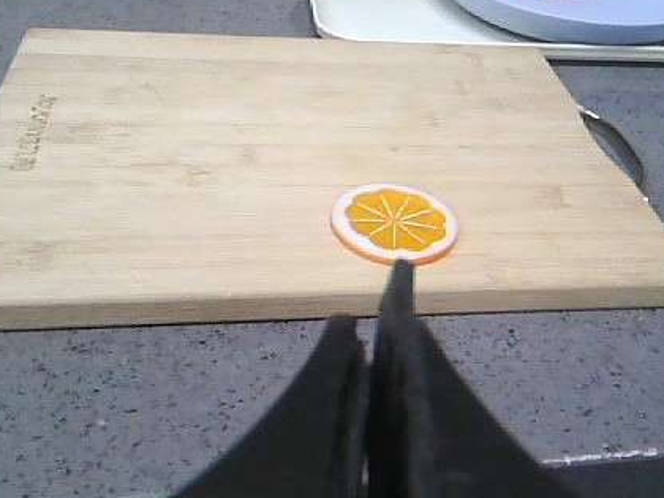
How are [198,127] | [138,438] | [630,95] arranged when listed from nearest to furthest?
[138,438]
[198,127]
[630,95]

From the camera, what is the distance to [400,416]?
0.318 feet

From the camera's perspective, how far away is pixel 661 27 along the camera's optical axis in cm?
52.9

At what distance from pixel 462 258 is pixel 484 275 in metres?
0.013

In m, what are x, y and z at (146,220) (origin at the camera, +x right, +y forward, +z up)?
(-0.081, 0.346, 0.013)

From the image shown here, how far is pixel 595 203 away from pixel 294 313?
0.540ft

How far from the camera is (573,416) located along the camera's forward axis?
297 millimetres

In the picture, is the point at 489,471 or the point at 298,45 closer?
the point at 489,471

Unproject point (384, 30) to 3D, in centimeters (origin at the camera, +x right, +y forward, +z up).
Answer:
(3.8, 55.6, 15.9)

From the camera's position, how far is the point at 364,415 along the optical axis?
0.118 metres

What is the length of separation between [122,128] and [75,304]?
0.409 feet

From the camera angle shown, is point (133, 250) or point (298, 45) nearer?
point (133, 250)

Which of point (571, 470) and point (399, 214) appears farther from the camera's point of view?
point (399, 214)

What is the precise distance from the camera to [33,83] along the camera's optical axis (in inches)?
16.93

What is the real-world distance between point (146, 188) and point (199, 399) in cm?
11.4

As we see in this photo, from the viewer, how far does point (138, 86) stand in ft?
1.428

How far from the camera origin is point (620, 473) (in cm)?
28.8

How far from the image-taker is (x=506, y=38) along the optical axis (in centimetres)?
56.4

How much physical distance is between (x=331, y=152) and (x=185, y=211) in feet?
0.279

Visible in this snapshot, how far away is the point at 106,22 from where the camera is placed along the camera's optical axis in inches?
21.00

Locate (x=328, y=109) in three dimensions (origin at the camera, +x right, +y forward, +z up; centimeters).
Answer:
(-0.2, 43.1, 7.8)

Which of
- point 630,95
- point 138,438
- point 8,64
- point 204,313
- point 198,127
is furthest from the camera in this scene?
point 630,95

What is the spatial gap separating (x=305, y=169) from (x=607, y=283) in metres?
0.153
